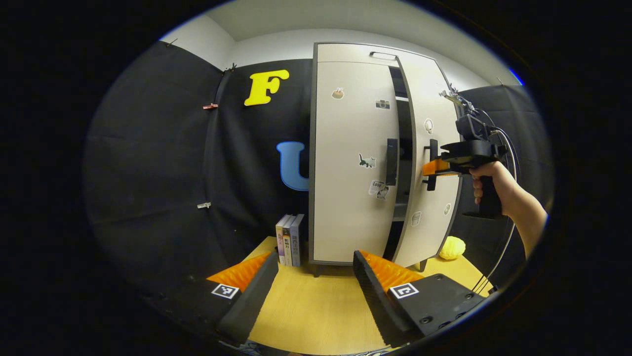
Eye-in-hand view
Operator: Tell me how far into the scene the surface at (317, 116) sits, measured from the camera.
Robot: 43.5 centimetres
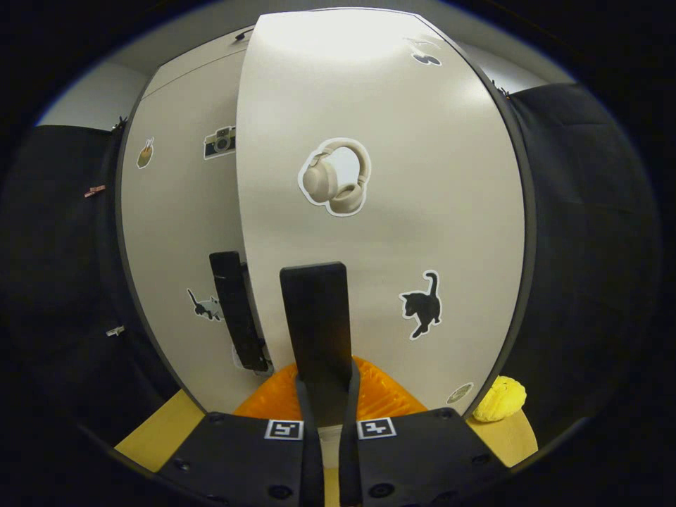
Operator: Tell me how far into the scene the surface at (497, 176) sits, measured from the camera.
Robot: 14.0 centimetres
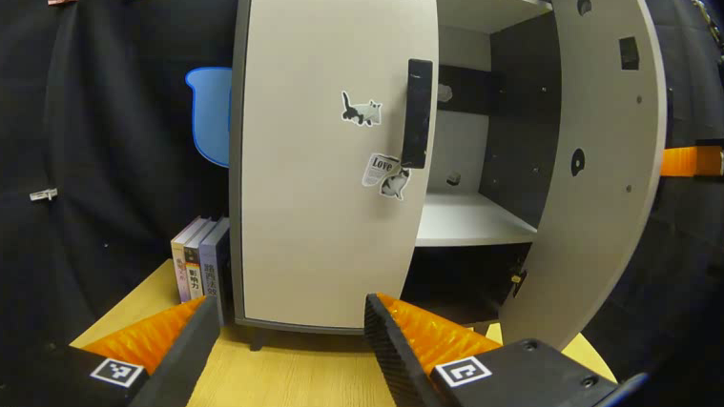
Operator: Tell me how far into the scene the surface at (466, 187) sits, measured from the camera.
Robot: 73.1 centimetres
